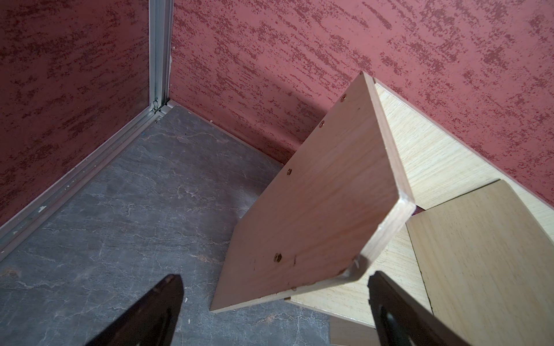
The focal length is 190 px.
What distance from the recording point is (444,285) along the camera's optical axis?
0.211m

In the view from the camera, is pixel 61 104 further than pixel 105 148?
No

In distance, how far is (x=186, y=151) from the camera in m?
0.463

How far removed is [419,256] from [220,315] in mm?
318

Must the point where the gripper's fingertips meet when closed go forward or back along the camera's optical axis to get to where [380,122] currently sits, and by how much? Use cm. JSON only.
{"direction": "forward", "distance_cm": 2.7}

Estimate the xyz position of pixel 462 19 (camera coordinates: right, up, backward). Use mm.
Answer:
(300, 229, -310)

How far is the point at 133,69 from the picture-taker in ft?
1.362

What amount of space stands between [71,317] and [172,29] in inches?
19.89

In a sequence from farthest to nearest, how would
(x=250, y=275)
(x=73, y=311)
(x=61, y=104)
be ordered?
(x=61, y=104) > (x=73, y=311) > (x=250, y=275)

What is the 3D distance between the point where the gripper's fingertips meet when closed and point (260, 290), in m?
0.101

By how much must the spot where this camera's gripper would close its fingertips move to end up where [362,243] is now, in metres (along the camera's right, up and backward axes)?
(0.043, 0.018, 0.000)

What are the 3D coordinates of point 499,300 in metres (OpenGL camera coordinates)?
(0.200, -0.108, -0.173)

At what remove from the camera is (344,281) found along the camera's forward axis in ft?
0.340

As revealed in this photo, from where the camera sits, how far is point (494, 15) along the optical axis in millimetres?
299

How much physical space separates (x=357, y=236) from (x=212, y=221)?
35.8 cm

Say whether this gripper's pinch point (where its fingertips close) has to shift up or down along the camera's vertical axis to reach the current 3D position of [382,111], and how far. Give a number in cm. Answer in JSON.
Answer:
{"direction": "up", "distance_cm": 9.0}

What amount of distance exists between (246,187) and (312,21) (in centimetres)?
35.3

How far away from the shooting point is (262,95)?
0.483 metres

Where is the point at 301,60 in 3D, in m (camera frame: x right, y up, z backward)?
(0.056, 0.218, -0.408)

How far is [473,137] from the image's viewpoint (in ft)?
1.427

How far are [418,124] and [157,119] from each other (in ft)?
1.804

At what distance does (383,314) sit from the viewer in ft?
0.276

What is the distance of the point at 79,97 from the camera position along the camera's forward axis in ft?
1.068

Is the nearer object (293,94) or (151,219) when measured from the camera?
(151,219)

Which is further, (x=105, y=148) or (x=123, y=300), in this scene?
(x=105, y=148)

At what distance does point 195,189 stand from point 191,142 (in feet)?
0.396

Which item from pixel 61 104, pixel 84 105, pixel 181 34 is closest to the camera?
pixel 61 104
